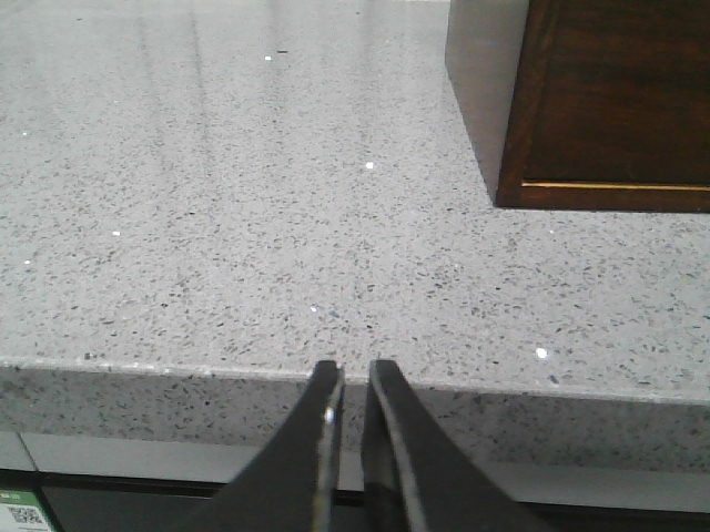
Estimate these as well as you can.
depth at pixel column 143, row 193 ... 286 mm
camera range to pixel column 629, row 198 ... 264 mm
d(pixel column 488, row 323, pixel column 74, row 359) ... 147 mm
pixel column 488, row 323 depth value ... 204 mm
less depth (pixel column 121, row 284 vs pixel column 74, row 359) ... pixel column 74, row 359
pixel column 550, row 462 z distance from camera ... 189 mm
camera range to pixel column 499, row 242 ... 249 mm
